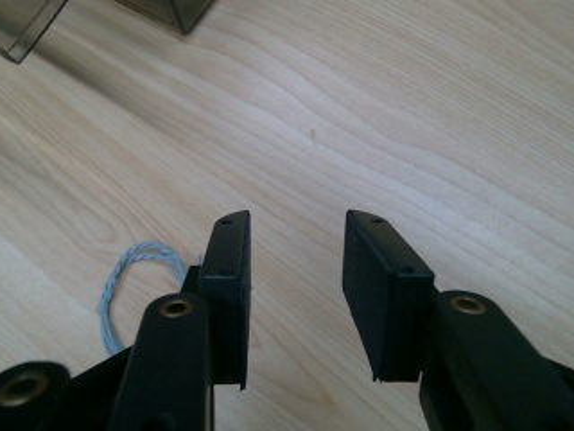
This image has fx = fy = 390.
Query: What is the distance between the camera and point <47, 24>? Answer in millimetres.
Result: 151 millimetres
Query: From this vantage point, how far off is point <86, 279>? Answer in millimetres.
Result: 189 millimetres
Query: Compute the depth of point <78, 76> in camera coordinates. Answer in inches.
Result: 9 inches
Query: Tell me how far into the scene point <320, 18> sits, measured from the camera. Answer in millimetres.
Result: 224 millimetres
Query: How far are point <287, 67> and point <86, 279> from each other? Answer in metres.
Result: 0.15 metres
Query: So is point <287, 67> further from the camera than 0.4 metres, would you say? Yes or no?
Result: no
